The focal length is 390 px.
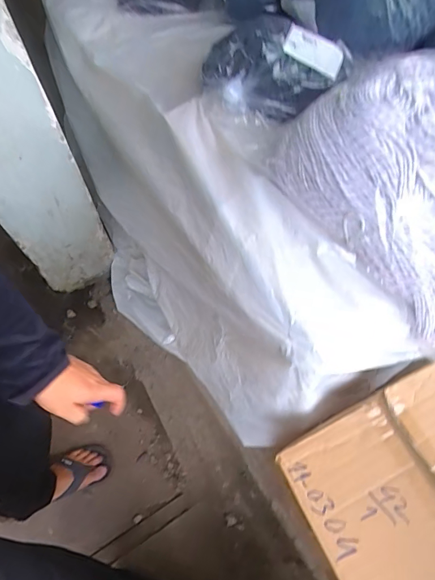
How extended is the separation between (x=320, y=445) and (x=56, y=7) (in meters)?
1.007

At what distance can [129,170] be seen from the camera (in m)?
0.771

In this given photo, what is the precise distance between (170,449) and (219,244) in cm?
66.2

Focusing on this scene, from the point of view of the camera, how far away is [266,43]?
592 mm

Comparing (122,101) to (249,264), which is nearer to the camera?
(249,264)

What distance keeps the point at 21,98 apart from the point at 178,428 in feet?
2.758

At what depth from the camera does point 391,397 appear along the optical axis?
0.579 meters

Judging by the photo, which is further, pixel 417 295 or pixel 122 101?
pixel 122 101

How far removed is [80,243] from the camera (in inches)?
40.98

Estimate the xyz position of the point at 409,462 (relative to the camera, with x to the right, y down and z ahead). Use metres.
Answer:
(0.267, 0.240, 0.541)

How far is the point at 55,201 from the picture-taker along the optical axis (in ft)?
2.961

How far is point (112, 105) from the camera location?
29.65 inches

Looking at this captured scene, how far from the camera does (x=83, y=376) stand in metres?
0.515

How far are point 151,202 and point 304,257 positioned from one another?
0.335 meters

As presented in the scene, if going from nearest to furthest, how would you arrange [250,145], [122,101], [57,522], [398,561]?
[398,561] < [250,145] < [122,101] < [57,522]

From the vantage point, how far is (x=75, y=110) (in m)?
0.945

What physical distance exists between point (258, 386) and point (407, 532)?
273mm

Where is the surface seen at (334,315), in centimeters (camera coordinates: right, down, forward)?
(17.5, 3.8, 57.6)

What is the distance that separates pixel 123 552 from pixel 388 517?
2.191 ft

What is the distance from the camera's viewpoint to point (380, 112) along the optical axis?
51.6 centimetres

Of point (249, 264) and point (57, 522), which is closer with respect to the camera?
point (249, 264)

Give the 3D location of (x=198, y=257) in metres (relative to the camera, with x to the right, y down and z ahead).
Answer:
(-0.033, -0.057, 0.665)

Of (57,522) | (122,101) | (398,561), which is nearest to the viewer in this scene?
(398,561)
